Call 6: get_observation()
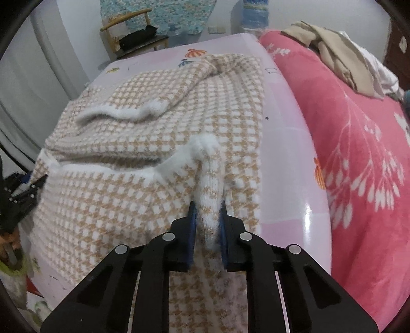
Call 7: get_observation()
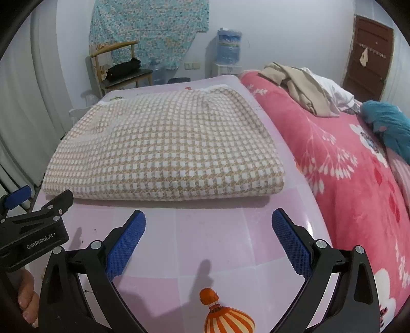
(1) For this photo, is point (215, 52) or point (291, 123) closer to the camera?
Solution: Point (291, 123).
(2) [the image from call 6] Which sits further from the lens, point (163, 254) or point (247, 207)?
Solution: Point (247, 207).
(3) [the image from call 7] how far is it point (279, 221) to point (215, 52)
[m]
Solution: 1.880m.
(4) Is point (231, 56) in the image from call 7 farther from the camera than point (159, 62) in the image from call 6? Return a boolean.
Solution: True
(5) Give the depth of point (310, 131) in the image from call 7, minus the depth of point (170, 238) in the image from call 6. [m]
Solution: 0.218m.
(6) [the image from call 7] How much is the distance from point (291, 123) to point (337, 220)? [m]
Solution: 0.232m.
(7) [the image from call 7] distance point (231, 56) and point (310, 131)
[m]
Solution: 1.505m.
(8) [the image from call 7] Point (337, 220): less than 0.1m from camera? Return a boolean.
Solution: False
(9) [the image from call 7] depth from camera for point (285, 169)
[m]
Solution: 0.249m.
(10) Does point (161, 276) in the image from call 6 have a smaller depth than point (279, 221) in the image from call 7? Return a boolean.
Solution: True
